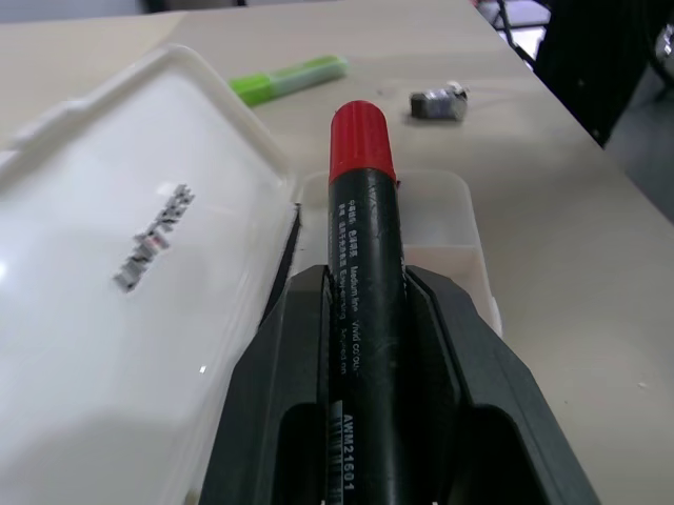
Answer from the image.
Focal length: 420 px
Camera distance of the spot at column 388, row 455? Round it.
Approx. 0.07m
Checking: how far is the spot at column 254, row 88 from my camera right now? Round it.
Approx. 0.33m
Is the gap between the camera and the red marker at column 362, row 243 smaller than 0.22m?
Yes
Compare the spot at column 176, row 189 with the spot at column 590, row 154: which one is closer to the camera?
The spot at column 176, row 189
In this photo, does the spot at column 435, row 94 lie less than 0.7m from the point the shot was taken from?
Yes
